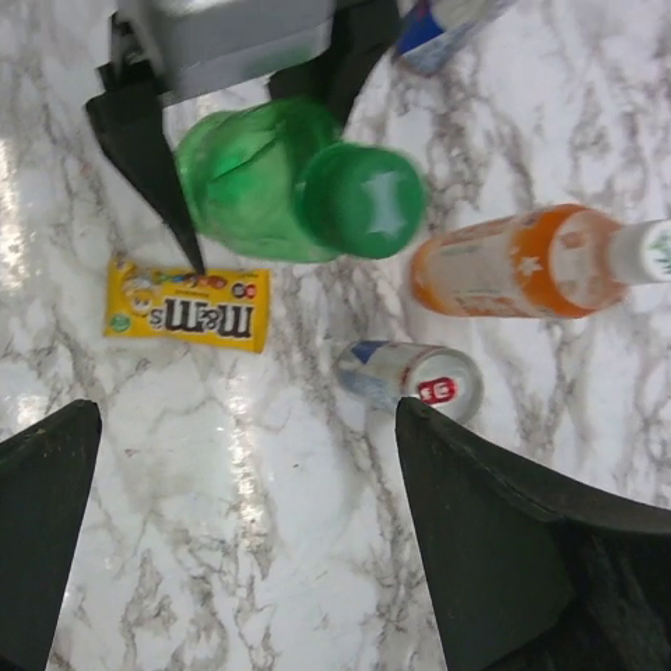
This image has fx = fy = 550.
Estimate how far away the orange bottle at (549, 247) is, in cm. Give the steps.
True size ≈ 6.2 cm
Opposite edges: (549, 207), (549, 316)
Apparent size = 316 − 207 = 109 px
Distance = focal length × true size / apparent size = 550 × 6.2 / 109 = 31.3 cm
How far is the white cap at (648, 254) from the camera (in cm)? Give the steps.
True size ≈ 2.7 cm
Opposite edges: (645, 223), (651, 281)
Apparent size = √((651 − 645)² + (281 − 223)²) = 58 px
Distance = focal length × true size / apparent size = 550 × 2.7 / 58 = 25.6 cm
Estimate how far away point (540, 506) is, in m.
0.074
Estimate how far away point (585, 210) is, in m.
0.297
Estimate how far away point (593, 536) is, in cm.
5.9
